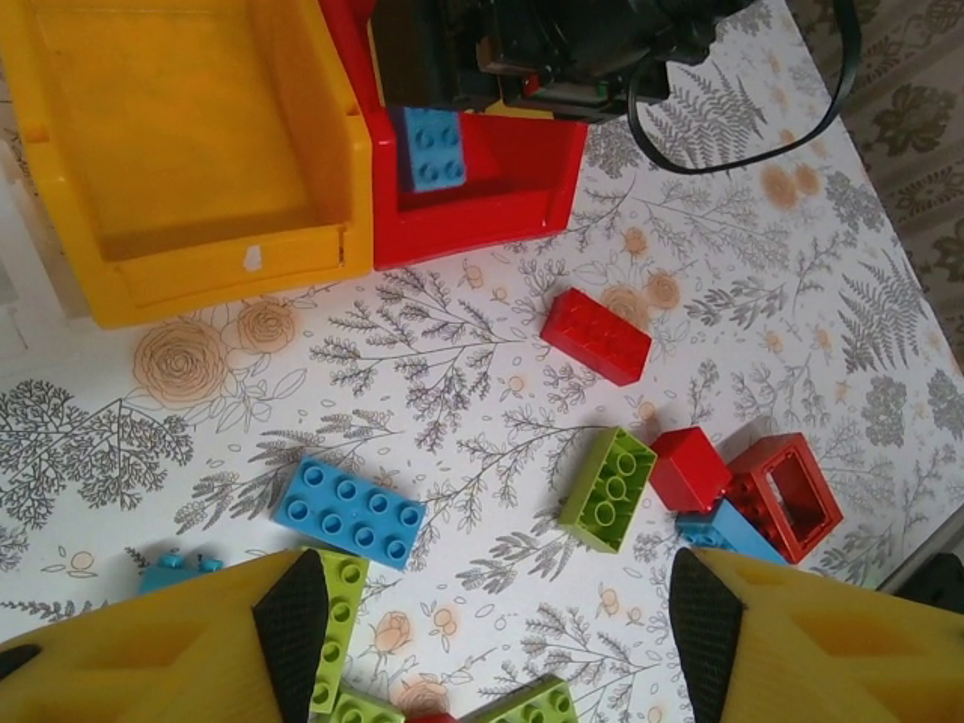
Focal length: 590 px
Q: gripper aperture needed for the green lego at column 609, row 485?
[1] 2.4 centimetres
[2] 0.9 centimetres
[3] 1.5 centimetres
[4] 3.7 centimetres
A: 4
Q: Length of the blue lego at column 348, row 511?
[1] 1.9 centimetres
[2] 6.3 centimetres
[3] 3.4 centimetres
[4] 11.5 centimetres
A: 2
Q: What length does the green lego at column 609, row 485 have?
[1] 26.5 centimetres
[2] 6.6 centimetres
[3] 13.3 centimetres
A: 2
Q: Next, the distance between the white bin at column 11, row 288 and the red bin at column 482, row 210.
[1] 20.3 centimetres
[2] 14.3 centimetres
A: 1
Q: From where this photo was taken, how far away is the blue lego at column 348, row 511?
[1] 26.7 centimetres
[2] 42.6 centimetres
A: 1
